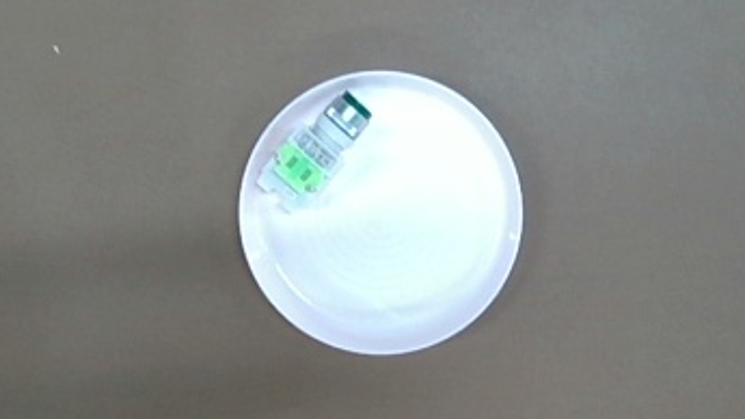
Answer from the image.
I want to know how far the pink plate at [413, 277] is from the green component at [320, 147].
[A] 4.3in
[B] 2.0in
[C] 9.3in

A

Does a 12in opening suffice to grasp the pink plate across its width?
[A] Yes
[B] No

A

What distance separates the green component from the camera?
[A] 9.6in
[B] 20.7in

B

